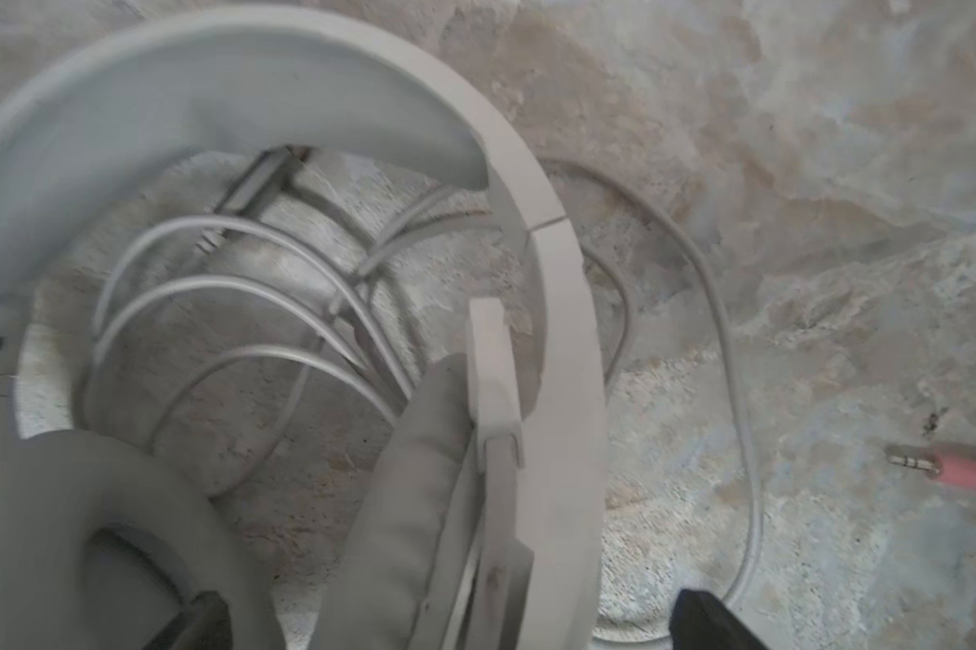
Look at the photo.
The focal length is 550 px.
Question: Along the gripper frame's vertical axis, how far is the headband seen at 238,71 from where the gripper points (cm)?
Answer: Up by 7.5 cm

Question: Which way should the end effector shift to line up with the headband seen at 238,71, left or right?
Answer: Left

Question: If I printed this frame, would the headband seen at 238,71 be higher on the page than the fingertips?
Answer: Yes

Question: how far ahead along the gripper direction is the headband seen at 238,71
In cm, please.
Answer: 9.2 cm

